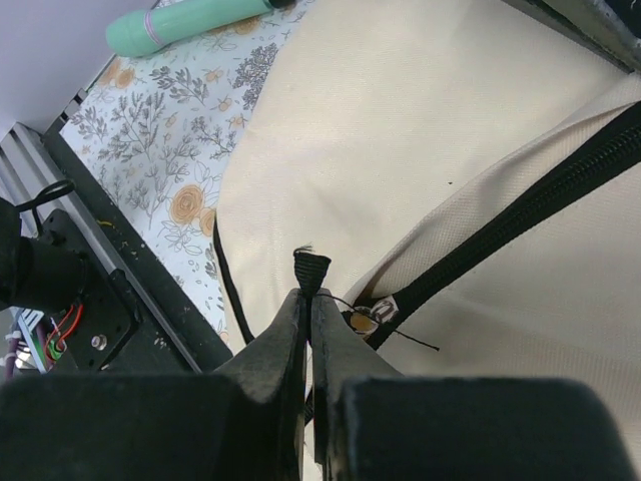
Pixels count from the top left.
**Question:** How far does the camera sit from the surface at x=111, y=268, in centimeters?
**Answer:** 41cm, roughly.

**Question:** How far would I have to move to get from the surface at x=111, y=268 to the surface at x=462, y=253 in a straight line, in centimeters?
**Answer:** Around 35cm, point to point.

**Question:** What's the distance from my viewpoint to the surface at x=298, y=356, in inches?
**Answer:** The camera is 3in from the surface at x=298, y=356.

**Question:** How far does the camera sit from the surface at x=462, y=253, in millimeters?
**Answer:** Roughly 171mm.

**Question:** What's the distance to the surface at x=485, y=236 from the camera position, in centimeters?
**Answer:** That's 17cm.

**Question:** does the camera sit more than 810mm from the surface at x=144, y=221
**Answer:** no

